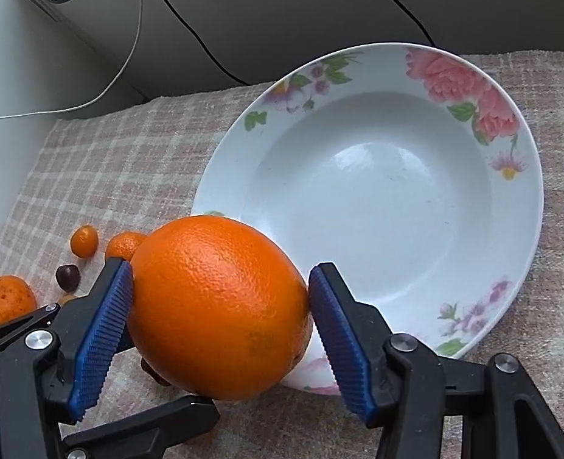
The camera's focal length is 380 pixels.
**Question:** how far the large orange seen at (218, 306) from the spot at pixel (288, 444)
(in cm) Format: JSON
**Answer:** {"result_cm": 10.3}

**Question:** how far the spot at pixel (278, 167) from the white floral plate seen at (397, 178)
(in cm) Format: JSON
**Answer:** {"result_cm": 7.0}

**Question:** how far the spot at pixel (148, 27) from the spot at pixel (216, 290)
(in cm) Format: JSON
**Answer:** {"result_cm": 44.1}

